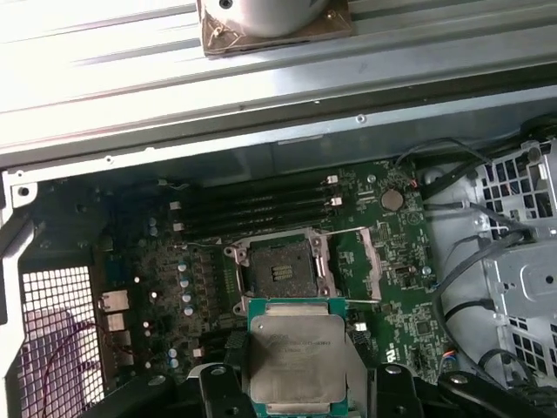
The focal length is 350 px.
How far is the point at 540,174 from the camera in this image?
0.849ft

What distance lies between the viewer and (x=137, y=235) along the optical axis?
1.093 ft

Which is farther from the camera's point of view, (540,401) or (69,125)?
(69,125)

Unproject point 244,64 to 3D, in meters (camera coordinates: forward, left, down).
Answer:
(0.369, 0.035, -0.158)

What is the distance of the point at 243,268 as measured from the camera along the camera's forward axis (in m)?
0.326

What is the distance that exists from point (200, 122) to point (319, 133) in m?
0.065

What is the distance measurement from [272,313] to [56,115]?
35.1 centimetres

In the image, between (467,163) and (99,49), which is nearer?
(467,163)

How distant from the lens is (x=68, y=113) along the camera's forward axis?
369mm

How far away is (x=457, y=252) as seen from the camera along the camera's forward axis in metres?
0.338

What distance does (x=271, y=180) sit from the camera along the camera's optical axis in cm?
33.3

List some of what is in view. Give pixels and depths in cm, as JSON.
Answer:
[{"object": "coin battery", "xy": [392, 199], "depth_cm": 32.5}, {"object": "cpu", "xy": [296, 357], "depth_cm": 15.6}]

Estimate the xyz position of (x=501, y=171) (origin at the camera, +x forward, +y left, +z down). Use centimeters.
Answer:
(30.3, -20.0, -3.6)

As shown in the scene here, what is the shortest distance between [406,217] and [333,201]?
0.075 m

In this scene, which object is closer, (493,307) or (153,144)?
(153,144)

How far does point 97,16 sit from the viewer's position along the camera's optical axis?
377mm

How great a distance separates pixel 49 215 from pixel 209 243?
142 millimetres

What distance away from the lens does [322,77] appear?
365 millimetres
